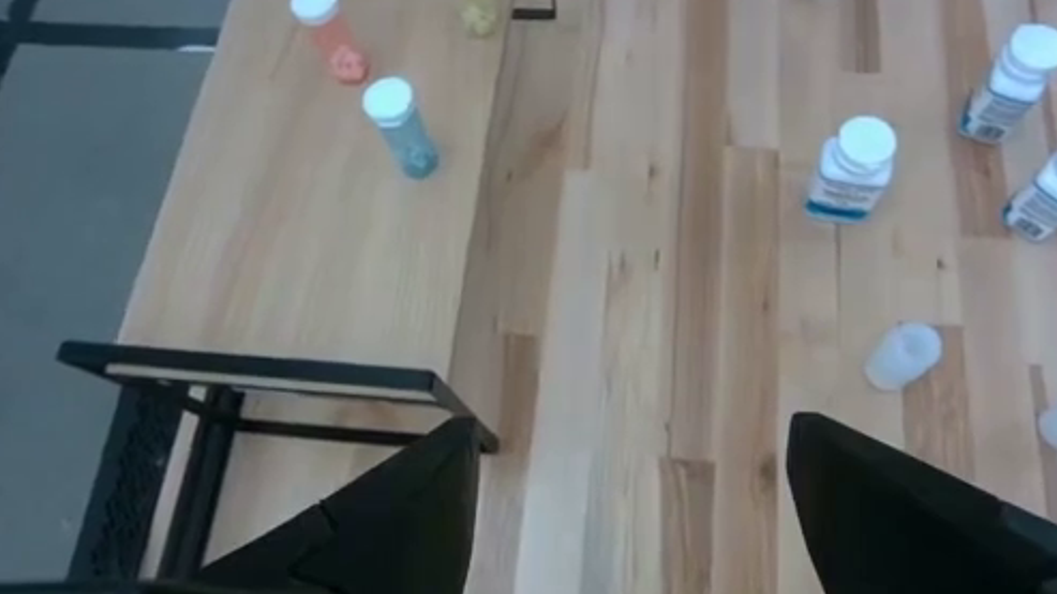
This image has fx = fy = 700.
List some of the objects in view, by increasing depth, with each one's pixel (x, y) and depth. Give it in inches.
blue bottle: [391, 106]; 14.2 in
translucent white bottle: [905, 352]; 17.7 in
translucent white bottle: [856, 166]; 18.7 in

